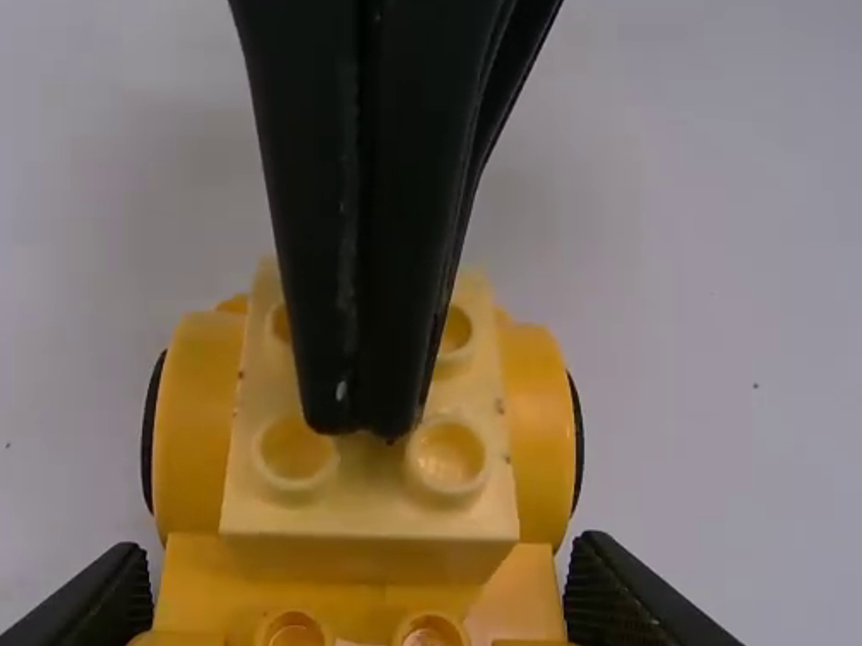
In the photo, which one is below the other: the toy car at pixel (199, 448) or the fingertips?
The fingertips.
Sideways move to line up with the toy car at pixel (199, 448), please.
2 cm to the left.
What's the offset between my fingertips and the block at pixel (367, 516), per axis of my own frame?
0 cm to the right; 2 cm up; 1 cm back.
